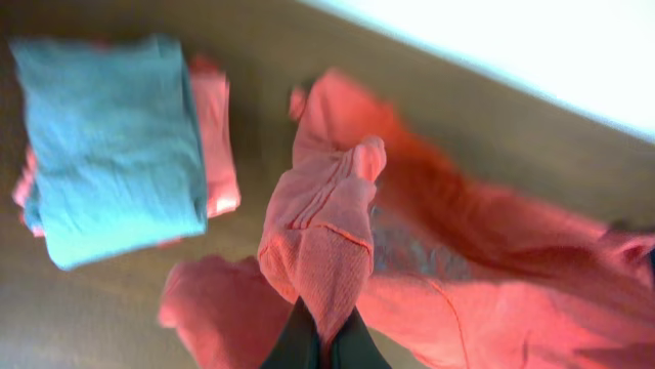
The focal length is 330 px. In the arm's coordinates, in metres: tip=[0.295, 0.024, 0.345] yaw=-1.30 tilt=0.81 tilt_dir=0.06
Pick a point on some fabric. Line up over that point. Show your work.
Fabric: pixel (121, 190)
Spot straight below the gripper: (266, 300)
Gap right in the image ≈ -0.154 m
Gap up in the image ≈ 0.101 m
Image right, in the arm's axes = (cos(yaw), sin(yaw)) = (cos(-1.30), sin(-1.30)) = (0.267, -0.964)
Image up, in the arm's axes = (-sin(yaw), cos(yaw)) = (0.964, 0.267)
Move = gap right * image right + gap up * image up = -0.154 * (0.267, -0.964) + 0.101 * (0.964, 0.267) = (0.056, 0.175) m
Target = tip + move = (0.295, 0.024) + (0.056, 0.175) = (0.351, 0.199) m
Length of the move = sqrt(0.056^2 + 0.175^2) = 0.184 m
Lined up already (within 0.02 m)? 0.184 >= 0.02, so no
